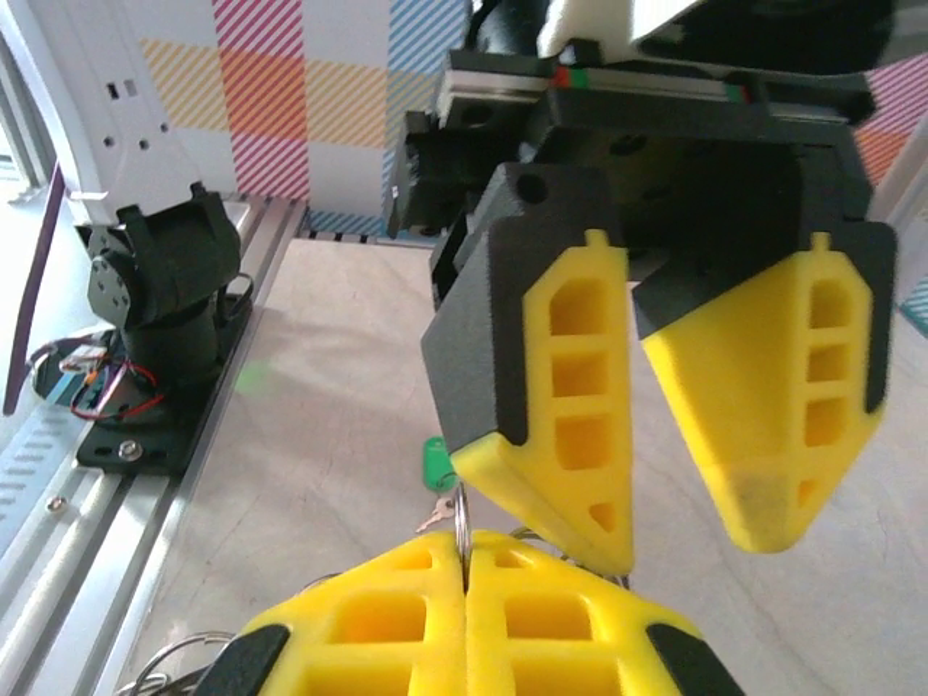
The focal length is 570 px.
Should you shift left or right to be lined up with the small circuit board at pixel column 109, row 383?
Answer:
Left.
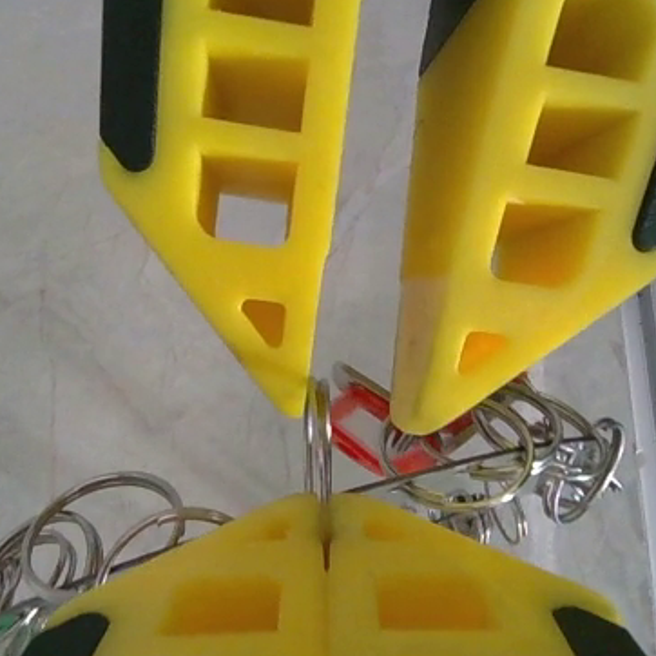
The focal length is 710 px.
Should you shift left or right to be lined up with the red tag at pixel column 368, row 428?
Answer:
Right.
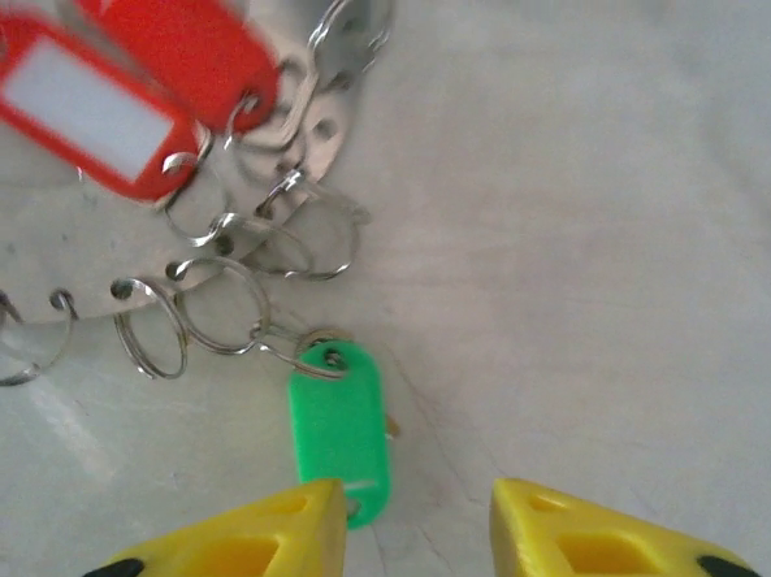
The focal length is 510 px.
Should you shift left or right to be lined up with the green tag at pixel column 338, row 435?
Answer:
Left.
